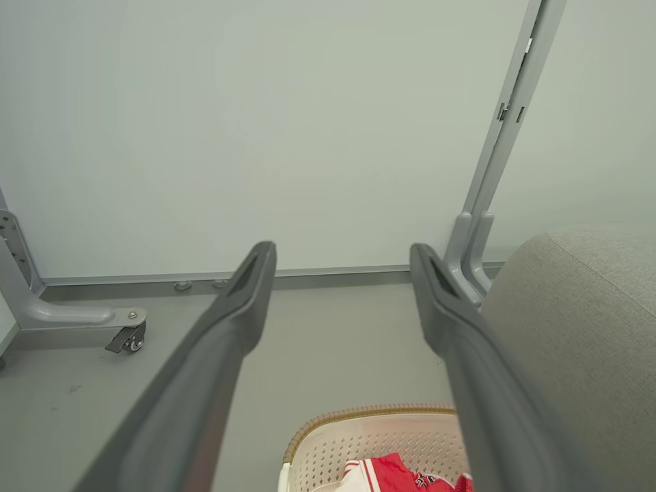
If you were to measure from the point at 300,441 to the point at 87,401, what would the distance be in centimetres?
39.5

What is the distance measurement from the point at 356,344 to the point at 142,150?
0.548m

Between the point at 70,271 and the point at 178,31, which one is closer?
the point at 178,31

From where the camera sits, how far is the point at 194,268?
725mm

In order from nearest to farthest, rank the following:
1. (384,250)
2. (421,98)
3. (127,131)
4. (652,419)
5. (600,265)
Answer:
(652,419), (600,265), (127,131), (421,98), (384,250)

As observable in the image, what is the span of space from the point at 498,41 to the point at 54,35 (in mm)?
731

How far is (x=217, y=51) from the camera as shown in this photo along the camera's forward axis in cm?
51.7

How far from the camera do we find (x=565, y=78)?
0.664 metres

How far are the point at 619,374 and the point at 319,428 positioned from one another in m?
0.372

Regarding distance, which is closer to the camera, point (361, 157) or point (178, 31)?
point (178, 31)

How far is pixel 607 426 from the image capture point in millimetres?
403

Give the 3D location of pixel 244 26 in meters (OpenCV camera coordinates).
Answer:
(-0.129, -0.340, 0.506)

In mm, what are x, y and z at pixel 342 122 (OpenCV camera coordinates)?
(27, -231, 622)

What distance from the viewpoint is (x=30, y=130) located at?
1.692 feet

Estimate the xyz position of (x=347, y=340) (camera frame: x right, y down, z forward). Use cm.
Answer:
(4.2, 20.1, 71.5)

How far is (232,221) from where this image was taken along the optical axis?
26.87 inches

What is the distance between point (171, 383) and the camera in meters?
0.067

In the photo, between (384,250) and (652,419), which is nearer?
(652,419)

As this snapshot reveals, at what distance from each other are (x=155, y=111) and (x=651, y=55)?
1.014m

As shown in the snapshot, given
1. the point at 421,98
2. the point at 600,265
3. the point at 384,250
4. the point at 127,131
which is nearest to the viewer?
the point at 600,265

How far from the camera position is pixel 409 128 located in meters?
0.657

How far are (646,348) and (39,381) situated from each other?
35.13 inches

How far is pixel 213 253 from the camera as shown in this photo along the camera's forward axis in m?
0.714
